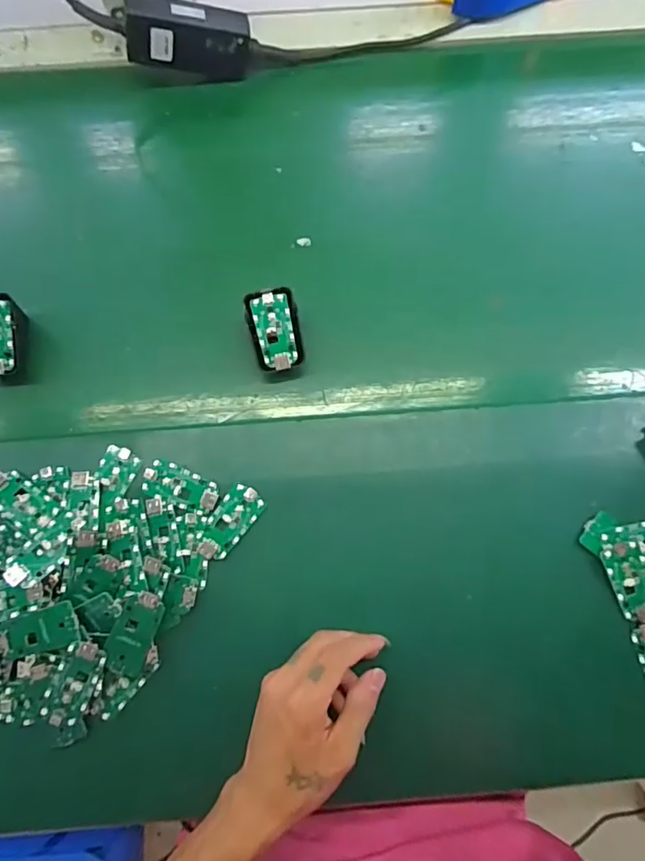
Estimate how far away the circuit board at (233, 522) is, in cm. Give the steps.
Endpoints: (256, 490), (202, 553)
Actual size ≈ 6.8 cm
Size in the image = √((256 - 202)² + (553 - 490)²) = 83 px
Focal length ≈ 520 px
Distance from the camera = focal length · actual size / size in the image = 520 · 6.8 / 83 = 42.6 cm
